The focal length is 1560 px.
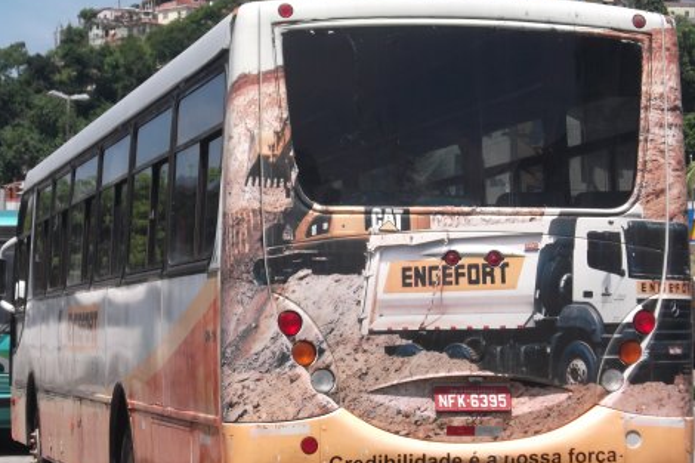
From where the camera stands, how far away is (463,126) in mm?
8444

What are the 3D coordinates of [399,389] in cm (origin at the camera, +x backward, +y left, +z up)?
(-807, -27, -82)

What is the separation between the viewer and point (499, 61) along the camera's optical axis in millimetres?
8544

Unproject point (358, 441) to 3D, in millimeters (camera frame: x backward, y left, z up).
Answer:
(-7936, -56, -1066)

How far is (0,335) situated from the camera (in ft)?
68.7

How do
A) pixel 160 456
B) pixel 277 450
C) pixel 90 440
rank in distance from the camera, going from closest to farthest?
pixel 277 450 < pixel 160 456 < pixel 90 440

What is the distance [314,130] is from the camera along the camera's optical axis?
8.20m

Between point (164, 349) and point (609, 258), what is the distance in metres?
2.78

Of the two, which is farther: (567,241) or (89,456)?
(89,456)

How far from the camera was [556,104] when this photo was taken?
861 centimetres

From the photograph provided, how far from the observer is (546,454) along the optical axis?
26.7 ft

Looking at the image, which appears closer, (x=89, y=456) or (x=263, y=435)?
(x=263, y=435)

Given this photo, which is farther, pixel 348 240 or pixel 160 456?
pixel 160 456

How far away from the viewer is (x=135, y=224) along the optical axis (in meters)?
10.6

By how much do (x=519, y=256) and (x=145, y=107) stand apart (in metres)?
3.29

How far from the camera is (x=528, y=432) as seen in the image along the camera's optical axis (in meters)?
8.17

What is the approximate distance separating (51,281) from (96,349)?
2.60 meters

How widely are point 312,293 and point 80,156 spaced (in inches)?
218

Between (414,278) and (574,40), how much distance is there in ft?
5.44

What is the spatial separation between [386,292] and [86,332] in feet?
15.8

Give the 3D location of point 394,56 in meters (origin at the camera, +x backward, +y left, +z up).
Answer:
(-8.41, -0.25, 0.94)

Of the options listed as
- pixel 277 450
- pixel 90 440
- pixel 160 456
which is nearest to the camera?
pixel 277 450

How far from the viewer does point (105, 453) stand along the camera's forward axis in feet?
37.6
